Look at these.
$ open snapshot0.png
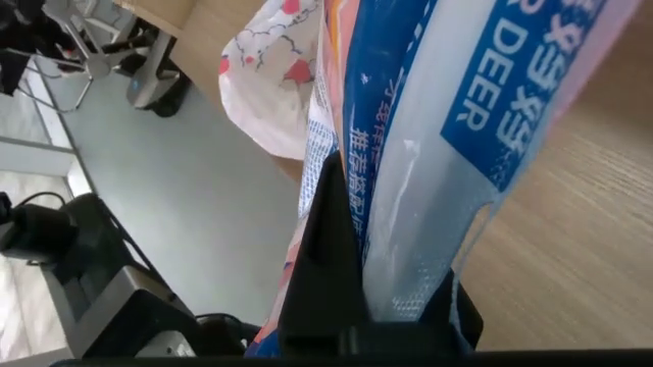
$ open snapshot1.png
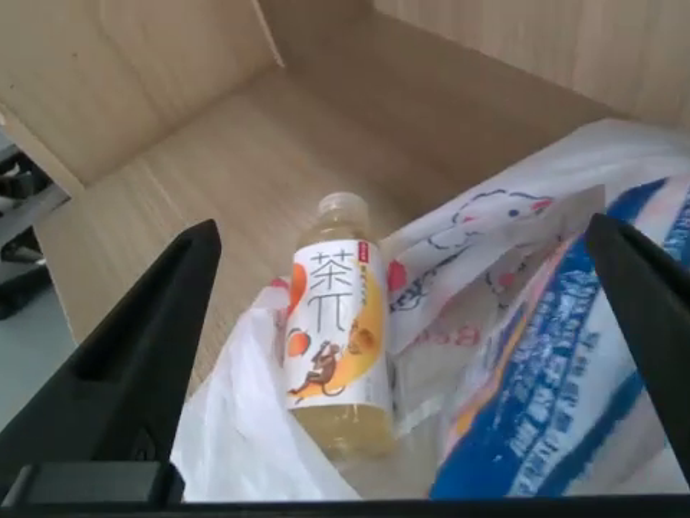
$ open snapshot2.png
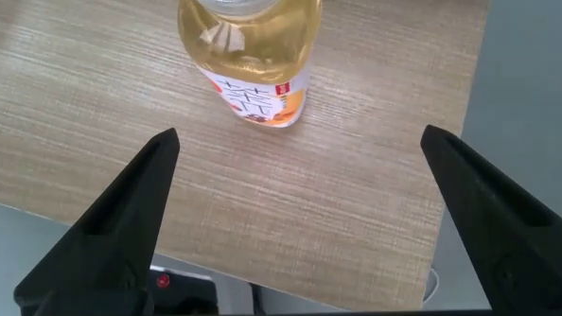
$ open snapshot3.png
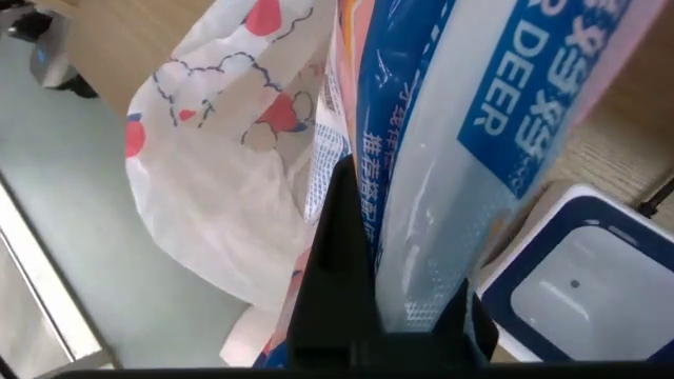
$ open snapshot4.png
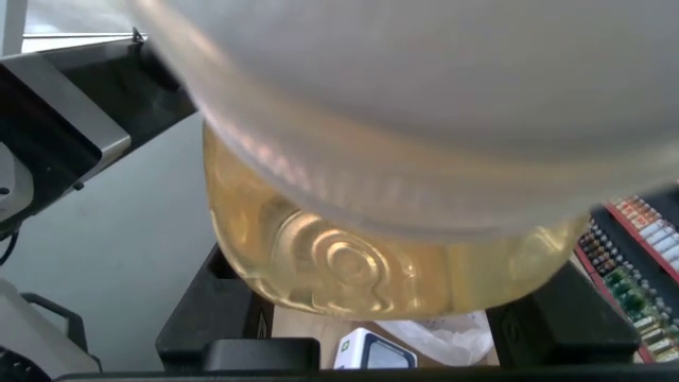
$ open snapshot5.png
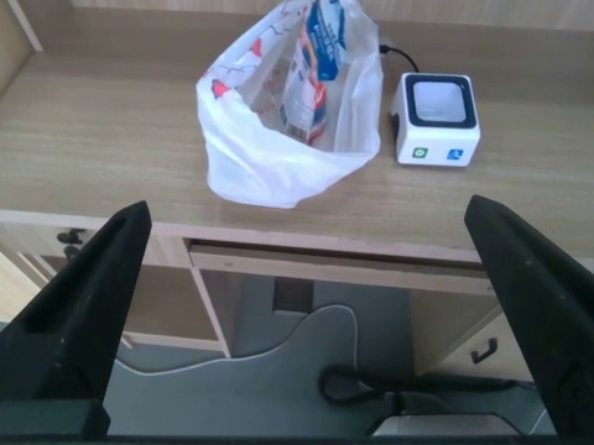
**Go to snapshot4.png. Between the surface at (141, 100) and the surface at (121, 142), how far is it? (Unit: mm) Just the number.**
123

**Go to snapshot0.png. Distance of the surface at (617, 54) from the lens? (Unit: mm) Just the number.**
312

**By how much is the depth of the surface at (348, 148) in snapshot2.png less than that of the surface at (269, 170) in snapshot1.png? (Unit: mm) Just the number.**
209

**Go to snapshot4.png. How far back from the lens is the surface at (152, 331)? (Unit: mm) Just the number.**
1090

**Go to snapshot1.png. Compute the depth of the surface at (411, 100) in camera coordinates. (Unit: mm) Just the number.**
477

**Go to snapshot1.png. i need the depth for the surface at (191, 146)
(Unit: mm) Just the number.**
513

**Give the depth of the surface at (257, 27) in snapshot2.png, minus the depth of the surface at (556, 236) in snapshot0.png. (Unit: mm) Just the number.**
-185

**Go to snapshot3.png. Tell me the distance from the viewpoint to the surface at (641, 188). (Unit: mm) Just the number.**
204

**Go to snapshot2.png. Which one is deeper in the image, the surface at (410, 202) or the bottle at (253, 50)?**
surface at (410, 202)

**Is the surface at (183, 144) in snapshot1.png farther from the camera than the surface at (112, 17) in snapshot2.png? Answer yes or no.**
Yes

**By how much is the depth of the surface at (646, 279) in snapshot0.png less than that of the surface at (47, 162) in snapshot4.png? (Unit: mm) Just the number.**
134

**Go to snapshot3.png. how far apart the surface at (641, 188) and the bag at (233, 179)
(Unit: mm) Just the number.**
282

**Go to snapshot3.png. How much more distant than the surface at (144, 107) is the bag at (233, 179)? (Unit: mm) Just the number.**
61

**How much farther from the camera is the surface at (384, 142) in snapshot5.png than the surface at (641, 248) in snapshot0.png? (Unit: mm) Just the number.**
285

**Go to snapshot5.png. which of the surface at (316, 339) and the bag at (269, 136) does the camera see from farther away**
surface at (316, 339)

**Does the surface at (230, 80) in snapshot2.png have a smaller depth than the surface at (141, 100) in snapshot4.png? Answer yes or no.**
Yes

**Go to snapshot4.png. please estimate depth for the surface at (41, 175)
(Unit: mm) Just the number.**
404

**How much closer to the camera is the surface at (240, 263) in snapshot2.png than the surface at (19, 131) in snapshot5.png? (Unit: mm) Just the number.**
304

